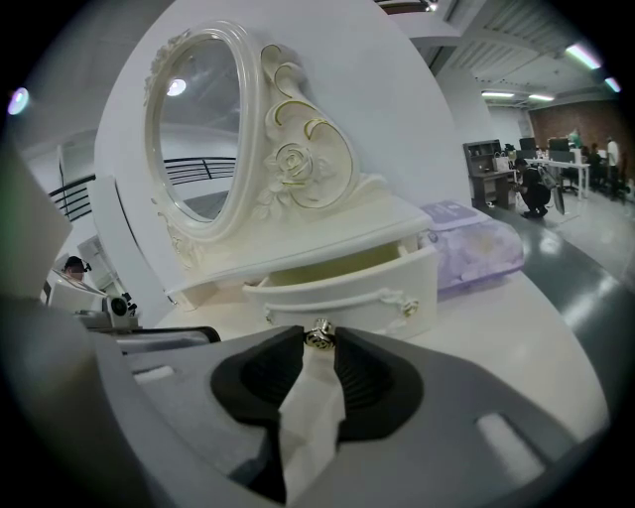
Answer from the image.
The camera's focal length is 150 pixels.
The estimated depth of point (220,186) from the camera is 147 in.
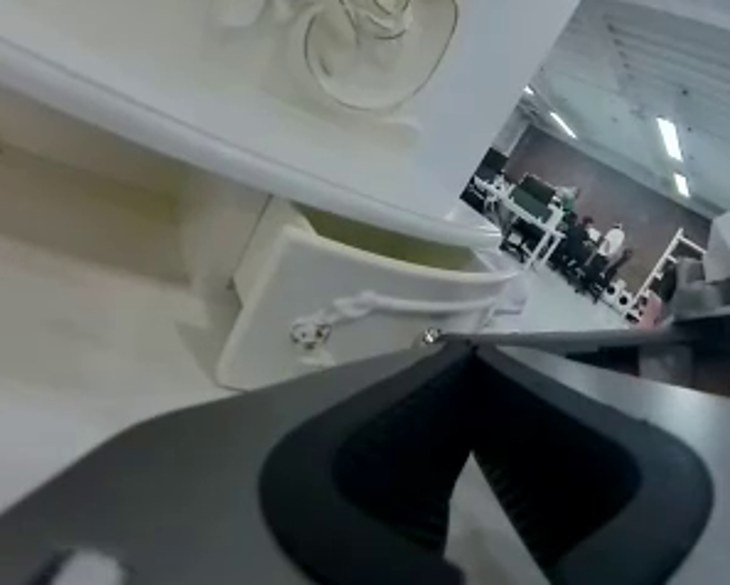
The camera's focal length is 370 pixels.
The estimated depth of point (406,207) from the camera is 7 in.
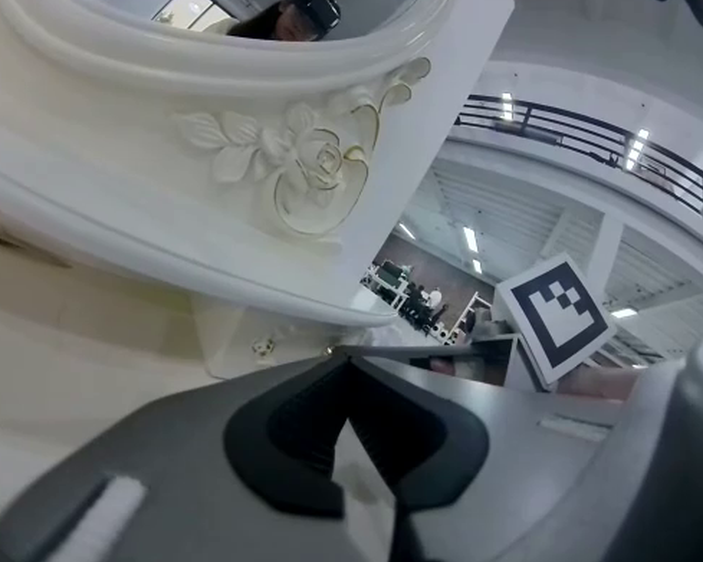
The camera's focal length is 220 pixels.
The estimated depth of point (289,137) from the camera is 7 in.
